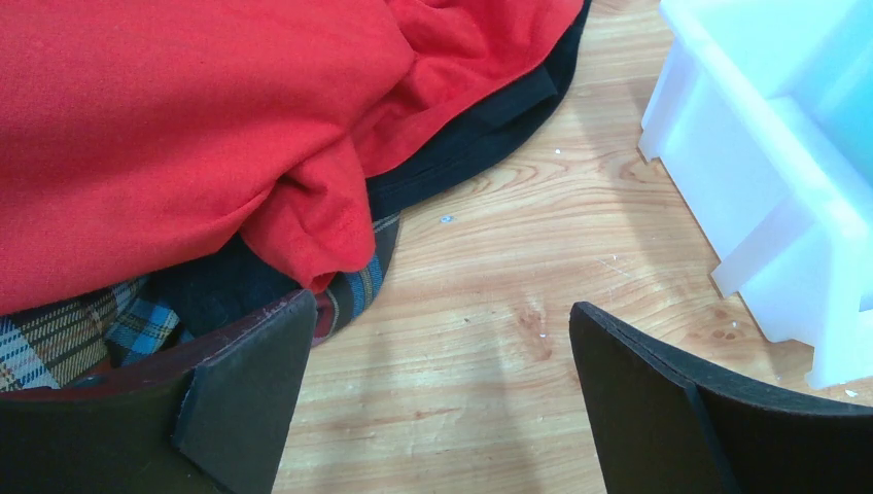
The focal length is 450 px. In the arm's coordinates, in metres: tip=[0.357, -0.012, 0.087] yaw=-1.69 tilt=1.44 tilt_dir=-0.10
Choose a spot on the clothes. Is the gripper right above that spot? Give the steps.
Clothes: at (327, 221)
Spot straight below the gripper: (459, 374)
Offset right in the image ≈ -0.053 m
Offset up in the image ≈ 0.051 m
Image right, in the arm's axes = (cos(yaw), sin(yaw)) = (cos(-1.69), sin(-1.69)) = (-0.119, -0.993)
Image up, in the arm's axes = (-sin(yaw), cos(yaw)) = (0.993, -0.119)
Move = offset right × image right + offset up × image up = -0.053 × (-0.119, -0.993) + 0.051 × (0.993, -0.119) = (0.057, 0.047) m
Goal = tip + move = (0.357, -0.012) + (0.057, 0.047) = (0.414, 0.035) m
Length of the move = √(0.057² + 0.047²) = 0.074 m
Lined up (within 0.02 m)? 0.074 ≥ 0.02, so no
